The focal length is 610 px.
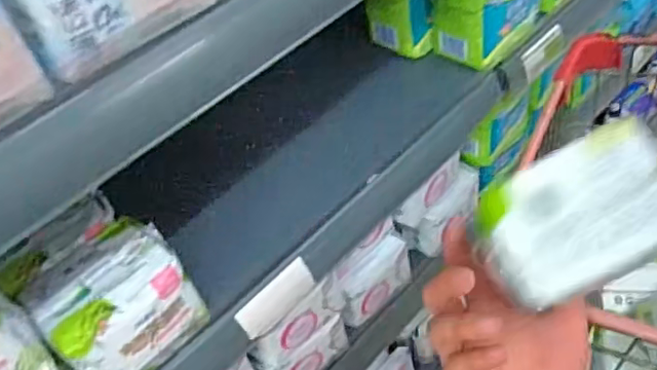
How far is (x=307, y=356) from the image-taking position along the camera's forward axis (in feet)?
2.285

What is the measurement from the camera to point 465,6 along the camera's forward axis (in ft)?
2.116

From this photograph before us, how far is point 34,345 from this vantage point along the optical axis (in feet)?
1.410

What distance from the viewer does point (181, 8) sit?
14.65 inches

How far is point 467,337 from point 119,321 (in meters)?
0.262

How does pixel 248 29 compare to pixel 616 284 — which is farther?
pixel 616 284

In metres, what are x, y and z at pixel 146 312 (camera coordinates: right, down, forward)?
(-0.137, 0.098, 0.474)

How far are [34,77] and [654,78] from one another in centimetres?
115.3

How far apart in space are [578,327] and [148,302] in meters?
0.318

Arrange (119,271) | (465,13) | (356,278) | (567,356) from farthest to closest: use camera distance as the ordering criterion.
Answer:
(356,278) → (465,13) → (119,271) → (567,356)

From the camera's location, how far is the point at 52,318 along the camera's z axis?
1.513 feet

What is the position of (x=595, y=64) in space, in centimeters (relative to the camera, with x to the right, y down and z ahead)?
(28.4, -12.8, 62.6)

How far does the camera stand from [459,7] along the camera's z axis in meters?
0.652

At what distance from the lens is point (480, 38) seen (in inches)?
25.83

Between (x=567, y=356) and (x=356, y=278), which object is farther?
(x=356, y=278)

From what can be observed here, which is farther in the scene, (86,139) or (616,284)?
(616,284)

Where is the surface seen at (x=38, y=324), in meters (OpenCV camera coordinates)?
(-0.208, 0.102, 0.459)

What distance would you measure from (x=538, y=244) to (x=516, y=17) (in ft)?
1.353

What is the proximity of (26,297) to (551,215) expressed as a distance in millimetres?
387

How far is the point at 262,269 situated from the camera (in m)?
0.573

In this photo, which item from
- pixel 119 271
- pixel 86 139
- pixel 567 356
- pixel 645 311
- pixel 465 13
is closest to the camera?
pixel 86 139

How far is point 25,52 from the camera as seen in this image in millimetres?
331

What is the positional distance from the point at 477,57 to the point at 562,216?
0.368 m
